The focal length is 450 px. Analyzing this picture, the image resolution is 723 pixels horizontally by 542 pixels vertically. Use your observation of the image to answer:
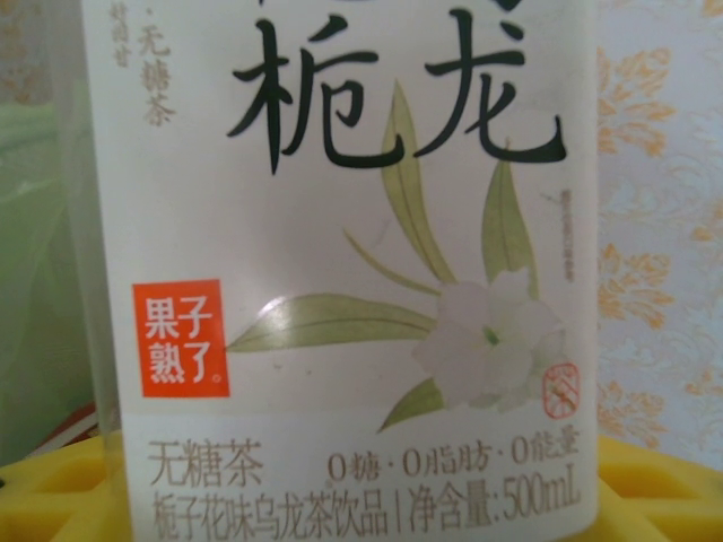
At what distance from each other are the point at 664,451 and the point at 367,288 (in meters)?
0.31

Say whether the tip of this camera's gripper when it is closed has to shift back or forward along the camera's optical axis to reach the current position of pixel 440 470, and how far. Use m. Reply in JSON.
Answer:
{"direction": "back", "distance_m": 0.042}

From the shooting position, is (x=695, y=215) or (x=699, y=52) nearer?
(x=699, y=52)

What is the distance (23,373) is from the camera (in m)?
0.18

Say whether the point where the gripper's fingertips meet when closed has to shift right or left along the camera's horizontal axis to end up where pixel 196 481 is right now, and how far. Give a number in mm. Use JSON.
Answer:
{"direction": "left", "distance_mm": 20}

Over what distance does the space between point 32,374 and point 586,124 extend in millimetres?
220

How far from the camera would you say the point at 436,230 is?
52 mm

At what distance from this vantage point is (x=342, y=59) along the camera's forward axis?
51 mm

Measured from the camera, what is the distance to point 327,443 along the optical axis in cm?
5.2

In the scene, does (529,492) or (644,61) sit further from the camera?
(644,61)

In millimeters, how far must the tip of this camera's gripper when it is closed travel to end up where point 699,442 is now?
260

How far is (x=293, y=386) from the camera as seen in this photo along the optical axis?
0.170 ft

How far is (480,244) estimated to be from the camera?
53 mm

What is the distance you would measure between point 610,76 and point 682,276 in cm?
10.2

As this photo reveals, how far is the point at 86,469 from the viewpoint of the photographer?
6.7 centimetres

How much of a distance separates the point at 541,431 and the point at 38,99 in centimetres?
30.9

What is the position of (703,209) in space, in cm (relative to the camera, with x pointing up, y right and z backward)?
(2.8, 15.4, -19.6)

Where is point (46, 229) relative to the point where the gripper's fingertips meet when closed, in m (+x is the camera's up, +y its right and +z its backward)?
(0.051, -0.124, -0.081)

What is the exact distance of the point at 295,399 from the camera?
52 millimetres

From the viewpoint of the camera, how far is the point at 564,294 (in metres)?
0.05

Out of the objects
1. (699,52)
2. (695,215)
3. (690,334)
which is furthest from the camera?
(690,334)

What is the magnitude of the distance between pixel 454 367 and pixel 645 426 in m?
0.28

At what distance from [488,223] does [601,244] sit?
0.21 metres

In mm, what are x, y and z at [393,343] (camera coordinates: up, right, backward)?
(-8, 4, -52)

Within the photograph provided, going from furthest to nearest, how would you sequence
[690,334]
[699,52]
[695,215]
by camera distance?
[690,334] > [695,215] > [699,52]

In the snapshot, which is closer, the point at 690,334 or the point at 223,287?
the point at 223,287

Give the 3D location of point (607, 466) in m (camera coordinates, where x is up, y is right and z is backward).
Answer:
(-0.029, 0.038, -0.066)
